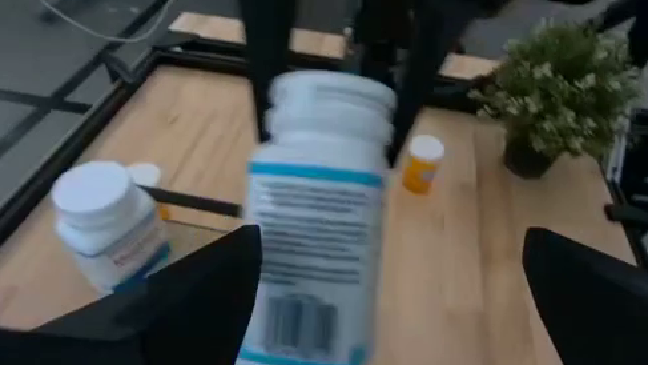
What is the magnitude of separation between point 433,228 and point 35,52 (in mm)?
2373

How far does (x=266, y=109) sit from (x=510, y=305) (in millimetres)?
419

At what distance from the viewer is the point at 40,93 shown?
6.512ft

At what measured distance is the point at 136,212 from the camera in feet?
0.863

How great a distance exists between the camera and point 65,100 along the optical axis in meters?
1.955

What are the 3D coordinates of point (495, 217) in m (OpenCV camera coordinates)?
(0.223, 0.046, 0.543)

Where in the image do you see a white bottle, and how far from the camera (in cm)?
(108, 220), 24.6 cm

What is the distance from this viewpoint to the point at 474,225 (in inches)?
20.97

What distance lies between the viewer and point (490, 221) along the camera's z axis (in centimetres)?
53.9

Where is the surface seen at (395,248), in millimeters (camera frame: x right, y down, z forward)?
(86, 78, 505)

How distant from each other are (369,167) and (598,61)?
1.467 feet

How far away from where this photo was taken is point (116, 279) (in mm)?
273

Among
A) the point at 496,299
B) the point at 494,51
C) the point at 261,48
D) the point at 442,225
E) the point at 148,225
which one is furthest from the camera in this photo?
the point at 494,51

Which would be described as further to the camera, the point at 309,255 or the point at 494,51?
the point at 494,51

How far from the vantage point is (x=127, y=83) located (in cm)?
67.6

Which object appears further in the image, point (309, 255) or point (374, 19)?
point (374, 19)

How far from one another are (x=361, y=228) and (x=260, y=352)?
0.132 ft

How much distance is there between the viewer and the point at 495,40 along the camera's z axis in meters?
2.587
